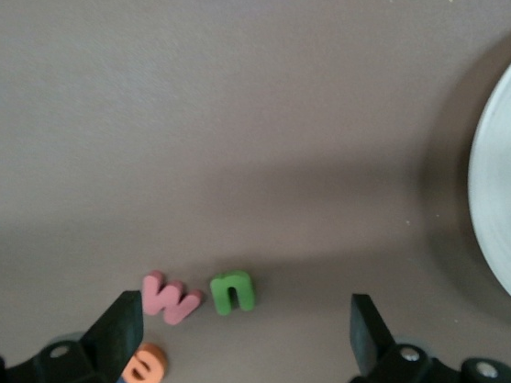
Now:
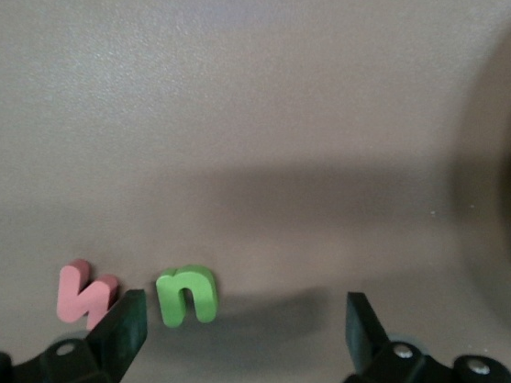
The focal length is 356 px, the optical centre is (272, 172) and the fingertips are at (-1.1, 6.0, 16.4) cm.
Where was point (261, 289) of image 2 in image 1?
[285, 283]
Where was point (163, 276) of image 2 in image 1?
[215, 279]
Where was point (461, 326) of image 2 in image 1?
[437, 304]
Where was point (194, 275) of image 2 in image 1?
[237, 278]
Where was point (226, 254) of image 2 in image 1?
[257, 253]
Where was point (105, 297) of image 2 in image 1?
[175, 297]
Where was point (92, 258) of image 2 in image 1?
[164, 268]
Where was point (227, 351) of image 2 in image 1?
[264, 330]
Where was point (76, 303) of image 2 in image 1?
[156, 301]
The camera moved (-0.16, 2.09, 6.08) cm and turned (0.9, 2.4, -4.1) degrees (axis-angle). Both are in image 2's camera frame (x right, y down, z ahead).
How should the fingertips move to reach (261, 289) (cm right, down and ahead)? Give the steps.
In image 1: (285, 283)
Lens distortion: small
Corrected for the turn = (285, 283) rotated by (-0.9, -2.4, 4.1) degrees = (262, 289)
Parallax in x = 262 − 261 = 1 px, too small to triangulate
Depth ≈ 16.1 cm
Right of the camera = (x − centre x) × depth / focal length = (261 − 272) × 16.1 / 356 = -0.5 cm
Down from the camera = (y − centre y) × depth / focal length = (289 − 172) × 16.1 / 356 = 5.3 cm
From the fingertips = (right, down, depth) − fingertips = (-0.5, 5.3, 16.1) − (-1.1, 6.0, 16.4) = (0.6, -0.7, -0.3) cm
Between the fingers? yes
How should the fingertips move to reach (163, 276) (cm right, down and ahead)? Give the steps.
In image 1: (215, 279)
Lens distortion: small
Corrected for the turn = (215, 279) rotated by (-0.9, -2.4, 4.1) degrees = (191, 281)
Parallax in x = 191 − 163 = 28 px
Pixels from centre = 191 − 272 = -81 px
Depth = (focal length × move right − pixels from centre × move ahead) / parallax = (356 × (-0.16) − (-81) × 6.08) / 28 = (-56.96 − (-492.48)) / 28 = 435.52 / 28 = 15.6 cm
Right of the camera = (x − centre x) × depth / focal length = (163 − 272) × 15.6 / 356 = -4.8 cm
Down from the camera = (y − centre y) × depth / focal length = (276 − 172) × 15.6 / 356 = 4.6 cm
From the fingertips = (right, down, depth) − fingertips = (-4.8, 4.6, 15.6) − (-1.1, 6.0, 16.4) = (-3.7, -1.4, -0.8) cm
Between the fingers? maybe
